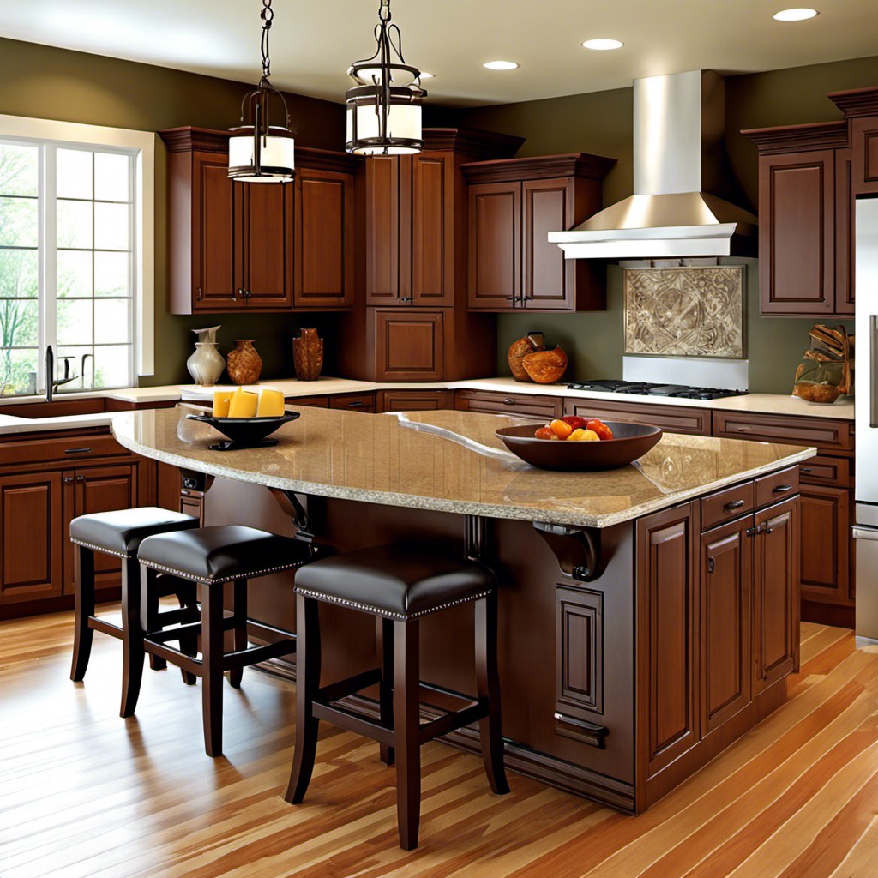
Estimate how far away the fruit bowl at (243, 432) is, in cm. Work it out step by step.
Edges: (187, 418), (299, 415)
Real span: about 38.2 cm
Apparent span = sqrt((299 - 187)^2 + (418 - 415)^2) = 112 px
Focal length: about 1040 px
Distance = focal length * real span / apparent span = 1040 * 38.2 / 112 = 354.7 cm
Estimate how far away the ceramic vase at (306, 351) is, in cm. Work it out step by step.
Edges: (307, 328), (309, 381)
Real span: about 33.6 cm
Apparent span = sqrt((309 - 307)^2 + (381 - 328)^2) = 53 px
Distance = focal length * real span / apparent span = 1040 * 33.6 / 53 = 659.3 cm
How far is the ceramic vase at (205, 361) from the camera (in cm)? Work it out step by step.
Edges: (205, 343), (206, 386)
Real span: about 25.4 cm
Apparent span = sqrt((206 - 205)^2 + (386 - 343)^2) = 43 px
Distance = focal length * real span / apparent span = 1040 * 25.4 / 43 = 614.3 cm
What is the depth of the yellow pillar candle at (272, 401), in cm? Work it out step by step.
Edges: (270, 388), (270, 417)
Real span: about 10.1 cm
Apparent span = 417 - 388 = 29 px
Distance = focal length * real span / apparent span = 1040 * 10.1 / 29 = 362.2 cm
